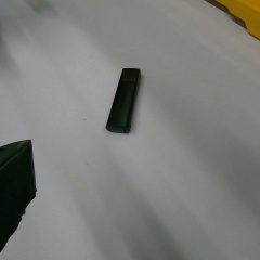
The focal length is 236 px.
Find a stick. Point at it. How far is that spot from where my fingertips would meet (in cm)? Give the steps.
Where the fingertips would meet: at (143, 143), depth ≈ 11.2 cm
Stick: at (124, 100), depth ≈ 18.7 cm
Forward = object depth − fingertip depth = 18.7 − 11.2 = 7.5 cm
Right of the fingertips ≈ -1.0 cm
Down from the fingertips ≈ -3.0 cm
Straight-line distance = √(forward² + right² + down²) = √(7.5² + (-1.0)² + (-3.0)²) = 8.1 cm
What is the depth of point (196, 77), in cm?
20.1
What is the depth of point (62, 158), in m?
0.178
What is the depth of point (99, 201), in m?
0.157
